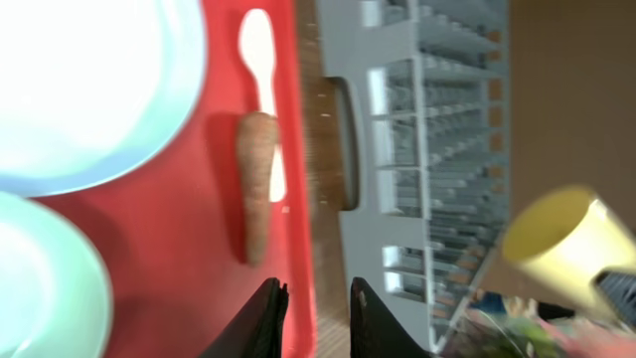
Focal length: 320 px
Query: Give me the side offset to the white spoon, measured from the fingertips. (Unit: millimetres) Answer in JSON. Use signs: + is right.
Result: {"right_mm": -51}
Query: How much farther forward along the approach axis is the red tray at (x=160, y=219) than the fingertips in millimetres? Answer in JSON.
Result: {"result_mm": 112}
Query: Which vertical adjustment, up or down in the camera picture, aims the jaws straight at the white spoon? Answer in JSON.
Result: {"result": "up"}
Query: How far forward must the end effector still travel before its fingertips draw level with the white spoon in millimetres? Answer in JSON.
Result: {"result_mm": 213}
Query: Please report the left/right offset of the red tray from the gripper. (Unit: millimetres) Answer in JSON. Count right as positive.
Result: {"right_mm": -106}
